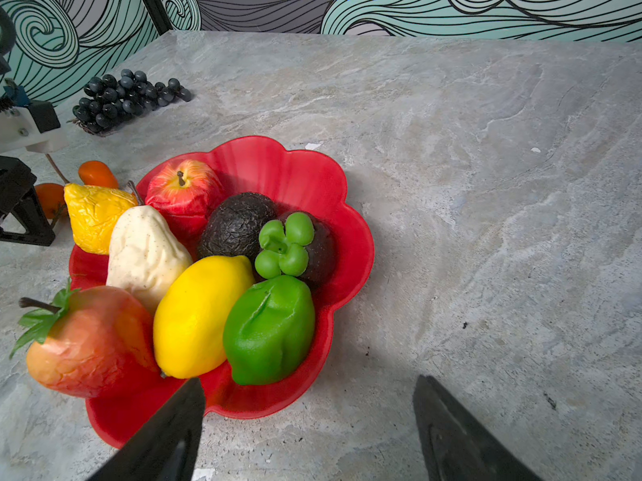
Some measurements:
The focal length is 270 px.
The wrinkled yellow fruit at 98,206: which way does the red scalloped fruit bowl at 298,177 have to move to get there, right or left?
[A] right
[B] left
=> B
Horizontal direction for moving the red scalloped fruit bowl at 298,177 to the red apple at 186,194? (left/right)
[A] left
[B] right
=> A
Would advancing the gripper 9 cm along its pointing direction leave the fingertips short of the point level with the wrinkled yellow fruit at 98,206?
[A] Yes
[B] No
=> A
